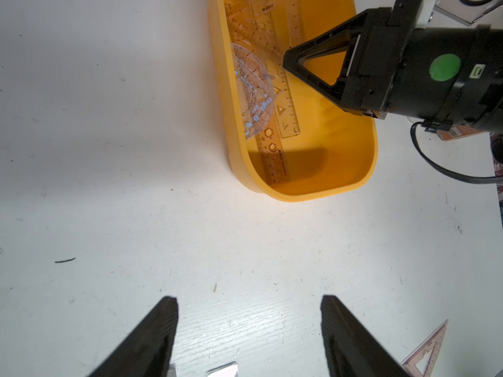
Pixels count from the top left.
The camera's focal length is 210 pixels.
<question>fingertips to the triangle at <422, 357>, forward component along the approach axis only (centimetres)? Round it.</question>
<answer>12 centimeters.</answer>
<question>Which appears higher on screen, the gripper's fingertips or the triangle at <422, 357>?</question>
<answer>The gripper's fingertips.</answer>
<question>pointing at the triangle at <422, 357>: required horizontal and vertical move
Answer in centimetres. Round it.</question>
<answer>Right by 27 centimeters, down by 29 centimeters.</answer>
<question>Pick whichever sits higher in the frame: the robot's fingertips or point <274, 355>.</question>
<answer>The robot's fingertips.</answer>
